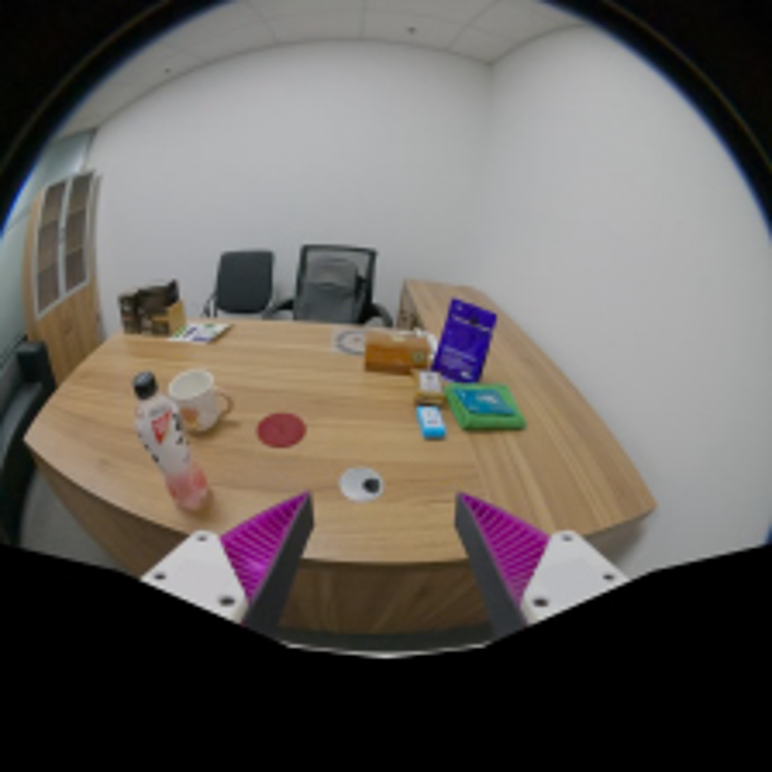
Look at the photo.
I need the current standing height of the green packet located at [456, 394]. 3.1 cm
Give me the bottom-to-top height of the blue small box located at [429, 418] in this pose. 2.2 cm
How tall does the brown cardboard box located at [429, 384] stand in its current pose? 3.3 cm
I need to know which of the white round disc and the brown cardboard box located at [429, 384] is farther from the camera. the brown cardboard box
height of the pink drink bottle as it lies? 20.7 cm
